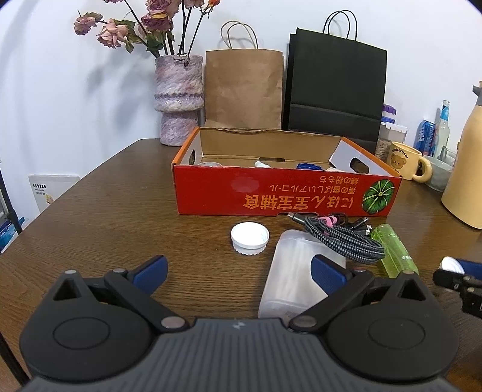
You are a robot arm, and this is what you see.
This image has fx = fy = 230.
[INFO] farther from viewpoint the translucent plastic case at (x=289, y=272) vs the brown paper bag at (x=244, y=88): the brown paper bag
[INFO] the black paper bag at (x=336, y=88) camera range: 18 inches
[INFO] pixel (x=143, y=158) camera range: 19 inches
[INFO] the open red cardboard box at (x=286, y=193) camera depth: 11 inches
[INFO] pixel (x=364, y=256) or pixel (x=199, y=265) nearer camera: pixel (x=364, y=256)
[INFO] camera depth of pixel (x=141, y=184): 14 inches
